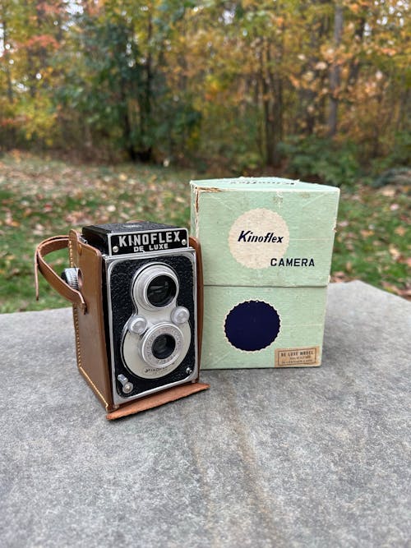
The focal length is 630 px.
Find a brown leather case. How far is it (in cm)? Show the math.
Position in the image: (95, 322)
Edges: (54, 237), (154, 406)
Size in pixels = √((154 − 54)² + (406 − 237)²) = 196 px
True size ≈ 15.0 cm
Depth = focal length × true size / size in pixels = 630 × 15.0 / 196 = 48.2 cm
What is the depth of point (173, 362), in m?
0.488
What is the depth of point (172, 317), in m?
0.479
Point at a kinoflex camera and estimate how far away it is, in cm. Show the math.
Position in the image: (133, 311)
Edges: (112, 224), (156, 405)
Size in pixels = √((156 − 112)² + (405 − 224)²) = 186 px
True size ≈ 13.9 cm
Depth = focal length × true size / size in pixels = 630 × 13.9 / 186 = 47.1 cm
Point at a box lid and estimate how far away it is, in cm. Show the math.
Position in the image: (265, 230)
Edges: (192, 223), (332, 238)
Size in pixels = √((332 − 192)² + (238 − 223)²) = 141 px
True size ≈ 11.5 cm
Depth = focal length × true size / size in pixels = 630 × 11.5 / 141 = 51.4 cm
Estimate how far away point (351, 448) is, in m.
0.443
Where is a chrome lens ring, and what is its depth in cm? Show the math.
Position in the image: (159, 292)
Edges: (136, 301), (175, 274)
Size in pixels = √((175 − 136)² + (301 − 274)²) = 47 px
True size ≈ 3.5 cm
Depth = focal length × true size / size in pixels = 630 × 3.5 / 47 = 46.9 cm
